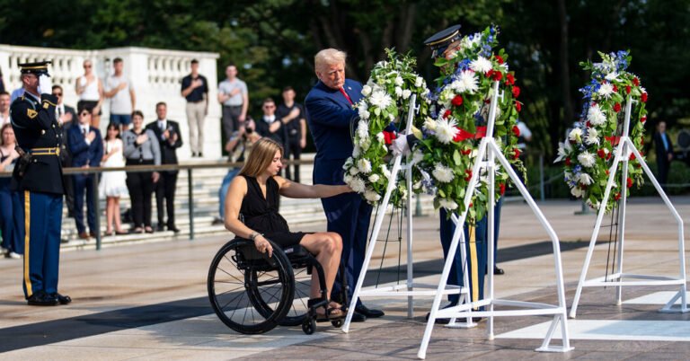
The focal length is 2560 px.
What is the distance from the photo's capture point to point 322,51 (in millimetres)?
18245

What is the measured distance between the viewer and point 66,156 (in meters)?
37.1

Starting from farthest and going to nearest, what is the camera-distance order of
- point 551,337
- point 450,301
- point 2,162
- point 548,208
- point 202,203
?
point 548,208, point 202,203, point 2,162, point 450,301, point 551,337

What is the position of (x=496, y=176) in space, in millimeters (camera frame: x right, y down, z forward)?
(1023, -27, 17288)

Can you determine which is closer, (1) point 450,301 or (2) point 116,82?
(1) point 450,301

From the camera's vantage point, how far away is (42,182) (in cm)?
2260

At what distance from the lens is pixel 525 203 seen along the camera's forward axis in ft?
182

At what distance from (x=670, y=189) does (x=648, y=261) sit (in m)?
35.2

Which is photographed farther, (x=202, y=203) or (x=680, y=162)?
(x=680, y=162)

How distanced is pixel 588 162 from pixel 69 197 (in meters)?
18.6

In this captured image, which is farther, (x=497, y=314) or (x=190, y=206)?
(x=190, y=206)

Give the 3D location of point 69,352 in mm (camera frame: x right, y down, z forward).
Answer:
(-1782, 1113, 16563)

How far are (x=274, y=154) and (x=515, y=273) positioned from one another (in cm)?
705

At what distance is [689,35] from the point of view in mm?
75389

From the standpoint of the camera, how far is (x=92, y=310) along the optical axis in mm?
21194

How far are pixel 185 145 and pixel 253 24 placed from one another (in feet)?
46.8

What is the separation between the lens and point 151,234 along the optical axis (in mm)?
37725

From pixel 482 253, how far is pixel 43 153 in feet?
18.9

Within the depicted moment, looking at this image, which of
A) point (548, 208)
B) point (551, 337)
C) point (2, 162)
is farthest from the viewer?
point (548, 208)

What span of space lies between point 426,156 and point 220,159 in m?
37.8

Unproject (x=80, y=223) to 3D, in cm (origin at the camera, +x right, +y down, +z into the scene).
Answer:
(-370, 60, 3581)

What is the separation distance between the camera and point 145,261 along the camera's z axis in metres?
30.8

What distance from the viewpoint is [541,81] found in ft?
262
